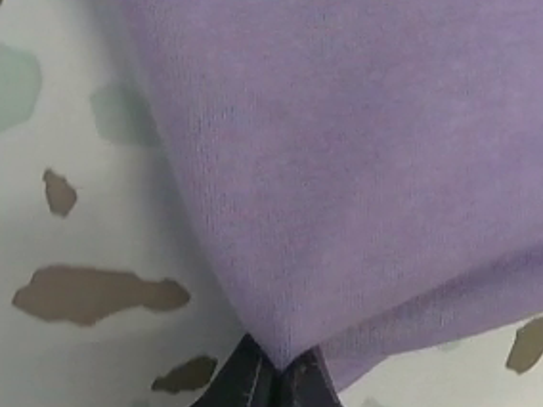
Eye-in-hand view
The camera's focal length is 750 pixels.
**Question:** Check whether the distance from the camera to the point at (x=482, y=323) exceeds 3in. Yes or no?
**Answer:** yes

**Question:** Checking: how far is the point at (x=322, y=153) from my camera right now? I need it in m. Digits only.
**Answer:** 0.134

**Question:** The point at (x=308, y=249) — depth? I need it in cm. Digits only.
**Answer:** 13.8

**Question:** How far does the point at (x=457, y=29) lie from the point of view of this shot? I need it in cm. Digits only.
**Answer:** 13.4

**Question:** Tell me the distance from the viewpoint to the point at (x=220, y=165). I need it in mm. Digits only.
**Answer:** 131

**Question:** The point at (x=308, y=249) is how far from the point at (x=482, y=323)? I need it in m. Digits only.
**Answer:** 0.047

